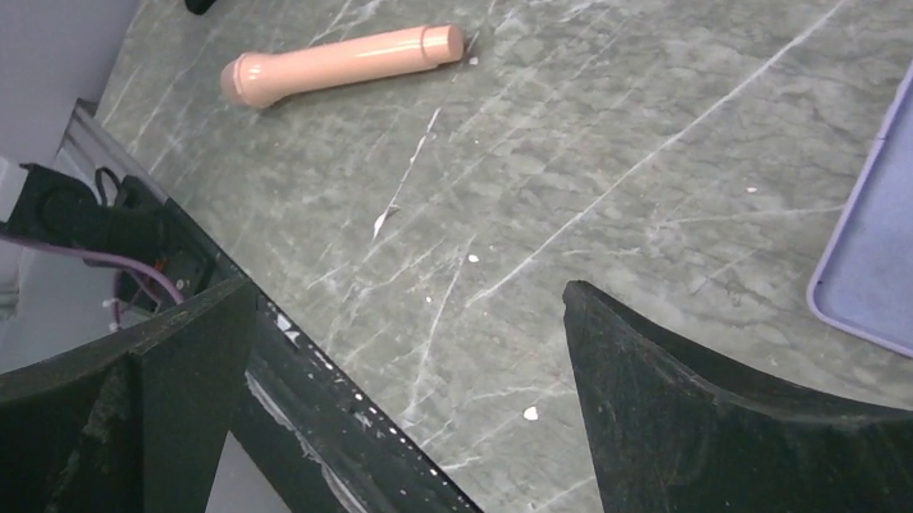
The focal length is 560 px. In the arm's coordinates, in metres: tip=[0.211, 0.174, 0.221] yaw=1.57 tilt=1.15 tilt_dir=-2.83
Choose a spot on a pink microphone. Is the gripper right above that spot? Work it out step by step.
Pink microphone: pixel (261, 76)
Where the gripper would land: (625, 306)
Error right in the image: about -0.276 m
Error up in the image: about 0.197 m
Image right, in the arm's axes = (cos(yaw), sin(yaw)) = (cos(1.57), sin(1.57)) = (0.001, 1.000)
Image up, in the arm's axes = (-sin(yaw), cos(yaw)) = (-1.000, 0.001)
Move = error right * image right + error up * image up = -0.276 * (0.001, 1.000) + 0.197 * (-1.000, 0.001) = (-0.197, -0.276) m
Target = tip + move = (0.211, 0.174) + (-0.197, -0.276) = (0.014, -0.102) m
Length of the move = sqrt((-0.197)^2 + (-0.276)^2) = 0.339 m
Lined up (within 0.02 m)? 0.339 >= 0.02, so no
